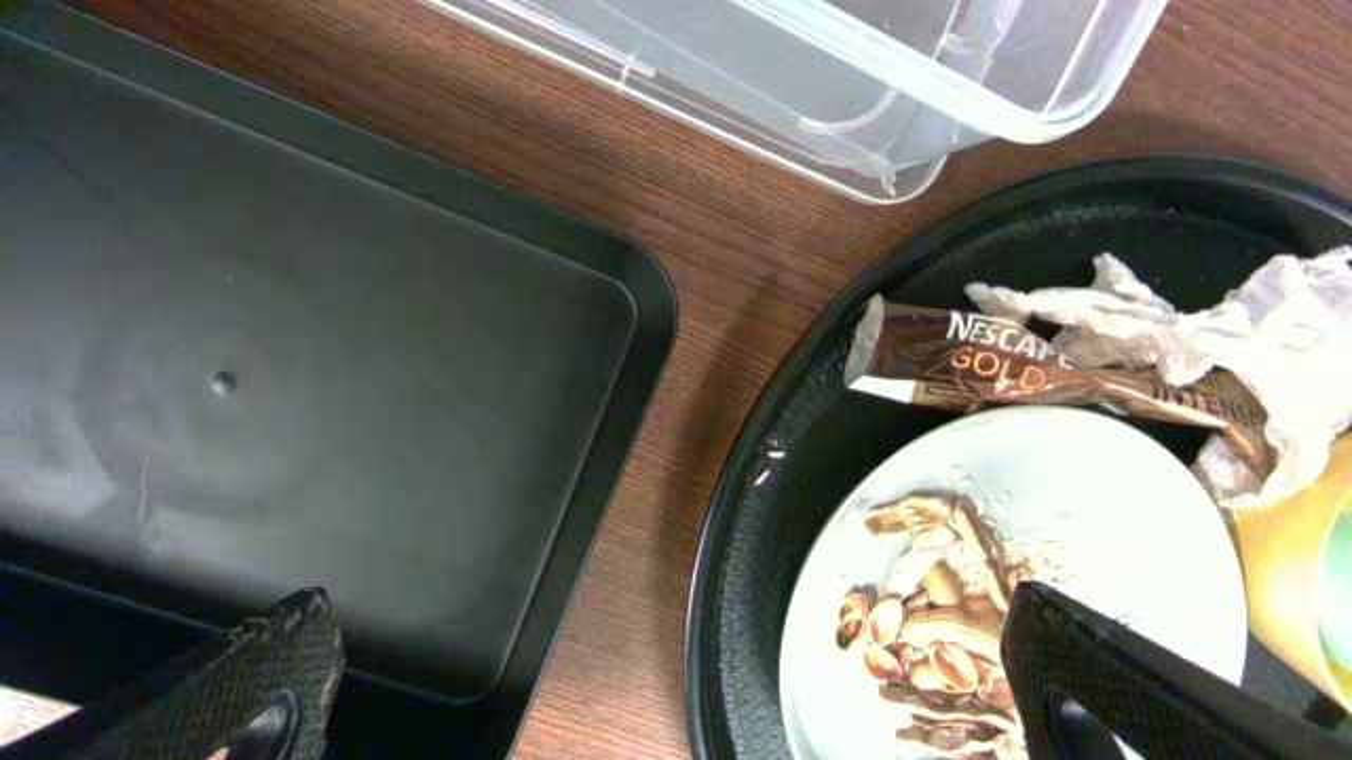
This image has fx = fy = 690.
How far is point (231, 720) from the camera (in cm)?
7.3
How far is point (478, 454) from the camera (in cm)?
24.7
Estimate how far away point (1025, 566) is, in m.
0.272
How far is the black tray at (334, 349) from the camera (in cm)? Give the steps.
True span ≈ 19.1 cm
Edges: (142, 666), (354, 130)
Span in pixels = √((354 − 142)² + (666 − 130)²) = 576 px
Depth = focal length × true span ÷ span in pixels = 690 × 19.1 ÷ 576 = 22.9 cm
